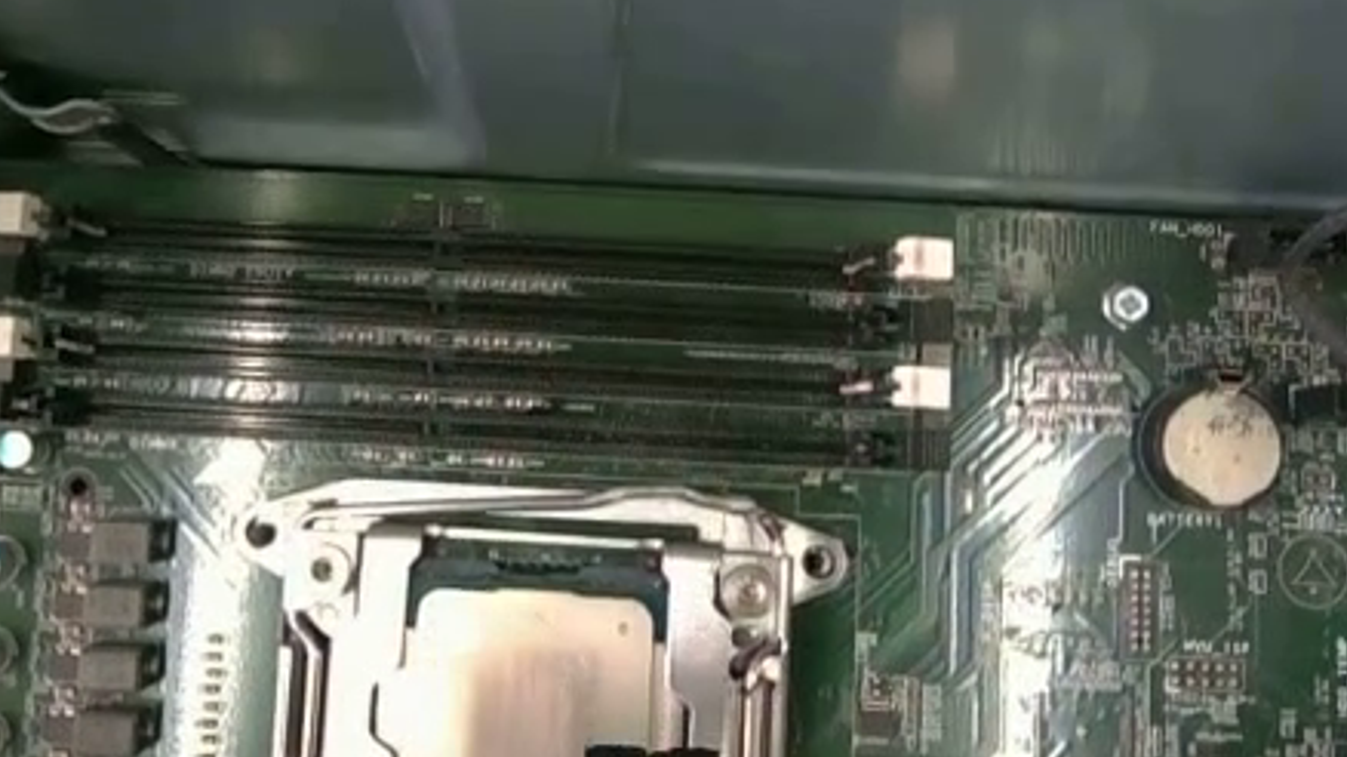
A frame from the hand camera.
The range from the camera to the silvery cpu cover located at 324,616 is 20.1 cm.
To fit around the coin battery located at 1216,444, the fingers should spread 2.4 cm.
The coin battery located at 1216,444 and the silvery cpu cover located at 324,616 sit about 15.1 cm from each other.
